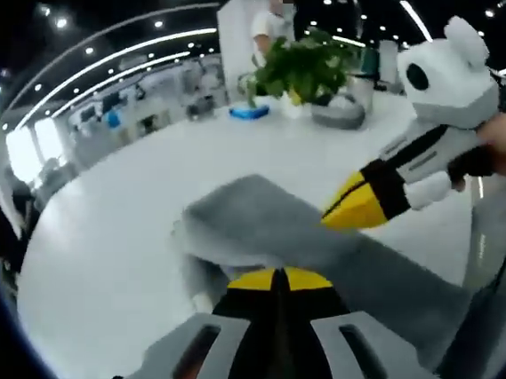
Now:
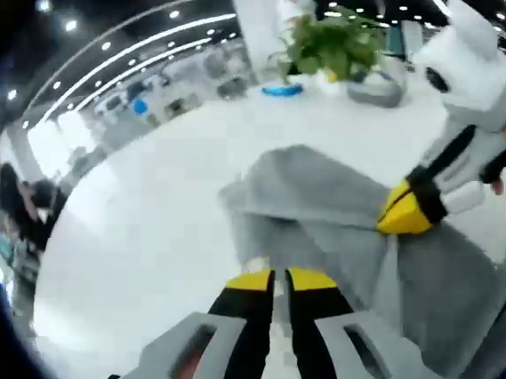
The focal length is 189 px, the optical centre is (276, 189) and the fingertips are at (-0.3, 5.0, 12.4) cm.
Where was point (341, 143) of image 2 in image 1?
[295, 170]
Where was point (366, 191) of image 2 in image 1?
[310, 221]
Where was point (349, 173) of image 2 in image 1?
[297, 205]
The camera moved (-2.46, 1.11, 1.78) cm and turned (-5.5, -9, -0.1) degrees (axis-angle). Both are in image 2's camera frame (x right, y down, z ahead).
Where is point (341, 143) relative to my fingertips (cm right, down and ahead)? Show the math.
In image 1: (295, 170)
Lens distortion: too large to triangulate
Estimated depth ≈ 31.9 cm
Right of the camera ≈ 11.6 cm
Down from the camera ≈ -8.3 cm
From the fingertips = (right, down, depth) − fingertips = (11.6, -8.3, 31.9) − (-0.3, 5.0, 12.4) = (11.9, -13.3, 19.5) cm
If I closed now, would that point be between the fingertips? no
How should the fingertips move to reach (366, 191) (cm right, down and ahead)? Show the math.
In image 1: (310, 221)
Lens distortion: too large to triangulate
Estimated depth ≈ 20.1 cm
Right of the camera ≈ 10.5 cm
Down from the camera ≈ 0.2 cm
From the fingertips = (right, down, depth) − fingertips = (10.5, 0.2, 20.1) − (-0.3, 5.0, 12.4) = (10.8, -4.8, 7.7) cm
If I closed now, would that point be between the fingertips? no
